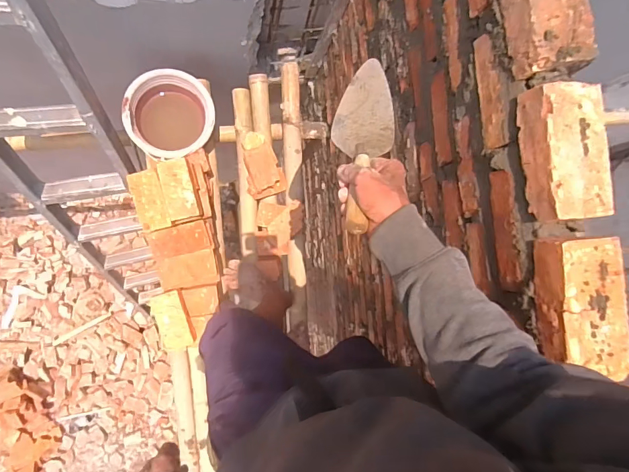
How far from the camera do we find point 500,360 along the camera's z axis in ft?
1.271

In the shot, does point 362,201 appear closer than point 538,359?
No

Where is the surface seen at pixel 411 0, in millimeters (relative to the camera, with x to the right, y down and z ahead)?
(168, -414, 711)

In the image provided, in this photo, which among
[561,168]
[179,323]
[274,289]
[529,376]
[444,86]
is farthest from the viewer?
[274,289]

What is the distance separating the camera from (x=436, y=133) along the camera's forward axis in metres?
0.671

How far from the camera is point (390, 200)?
0.474 metres

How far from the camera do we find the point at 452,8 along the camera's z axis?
0.593 metres

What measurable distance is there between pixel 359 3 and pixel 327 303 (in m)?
1.024

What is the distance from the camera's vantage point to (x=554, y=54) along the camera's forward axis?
1.497 feet

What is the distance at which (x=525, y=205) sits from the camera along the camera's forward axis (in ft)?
1.620

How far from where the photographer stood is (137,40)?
50.87 inches

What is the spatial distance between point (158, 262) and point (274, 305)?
38.8 cm

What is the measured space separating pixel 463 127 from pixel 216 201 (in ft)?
2.875

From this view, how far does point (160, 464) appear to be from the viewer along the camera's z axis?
589mm

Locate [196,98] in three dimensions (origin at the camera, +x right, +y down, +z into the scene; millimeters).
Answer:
(-350, -404, 1144)

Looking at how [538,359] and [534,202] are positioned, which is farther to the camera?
[534,202]

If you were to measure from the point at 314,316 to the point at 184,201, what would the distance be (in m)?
0.949

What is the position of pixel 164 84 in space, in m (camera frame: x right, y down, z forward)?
(-0.428, -0.430, 1.099)

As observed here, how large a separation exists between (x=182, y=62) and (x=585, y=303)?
1391mm

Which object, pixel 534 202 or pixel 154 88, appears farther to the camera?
pixel 154 88

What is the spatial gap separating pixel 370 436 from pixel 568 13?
0.500m

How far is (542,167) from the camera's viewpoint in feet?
1.517

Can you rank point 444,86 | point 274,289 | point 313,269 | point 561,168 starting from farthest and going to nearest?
point 313,269, point 274,289, point 444,86, point 561,168
